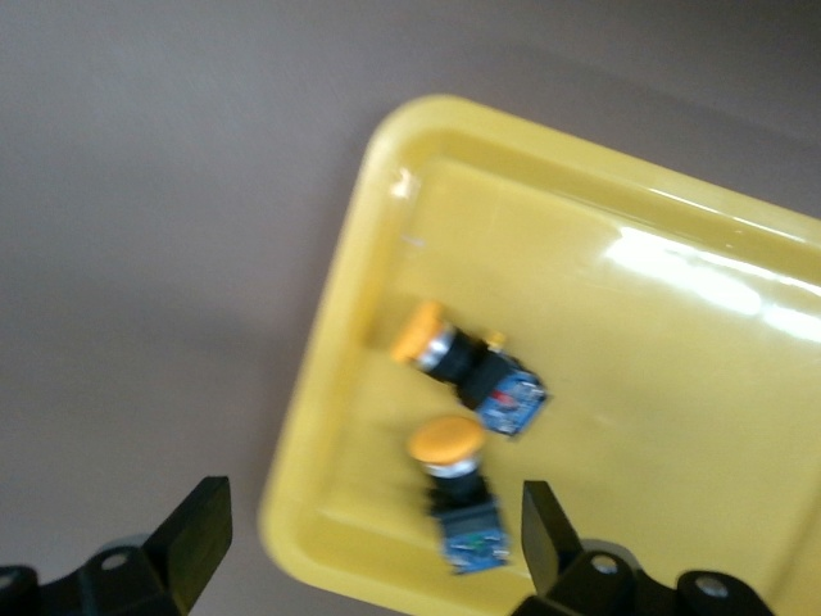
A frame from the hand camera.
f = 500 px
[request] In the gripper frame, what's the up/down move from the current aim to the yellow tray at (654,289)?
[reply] up: 2.3 inches
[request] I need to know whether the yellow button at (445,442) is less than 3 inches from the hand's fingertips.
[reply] no
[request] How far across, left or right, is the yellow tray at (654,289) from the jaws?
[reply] right: 5.7 inches
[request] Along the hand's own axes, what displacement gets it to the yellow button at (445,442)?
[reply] right: 1.1 inches, down: 0.9 inches, forward: 3.9 inches
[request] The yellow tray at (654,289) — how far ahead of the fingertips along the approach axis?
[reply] ~4.4 inches
